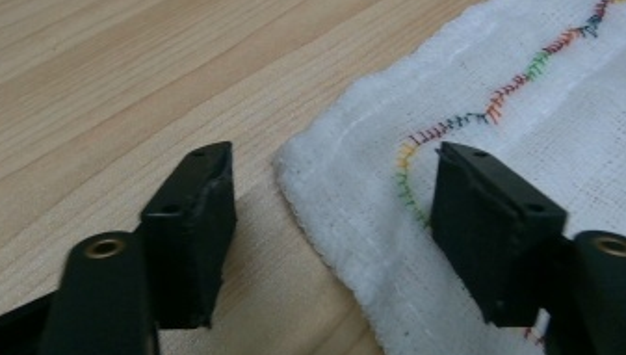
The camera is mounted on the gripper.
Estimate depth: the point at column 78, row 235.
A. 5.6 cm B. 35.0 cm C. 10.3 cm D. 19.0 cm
C. 10.3 cm
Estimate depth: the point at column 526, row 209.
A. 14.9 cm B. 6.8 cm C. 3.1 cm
B. 6.8 cm
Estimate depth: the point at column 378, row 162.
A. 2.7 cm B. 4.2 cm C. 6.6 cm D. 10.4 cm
D. 10.4 cm
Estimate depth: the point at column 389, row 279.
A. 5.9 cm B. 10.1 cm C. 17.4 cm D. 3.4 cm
B. 10.1 cm
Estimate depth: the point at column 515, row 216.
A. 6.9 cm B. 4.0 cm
A. 6.9 cm
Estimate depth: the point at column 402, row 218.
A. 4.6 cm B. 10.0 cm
B. 10.0 cm
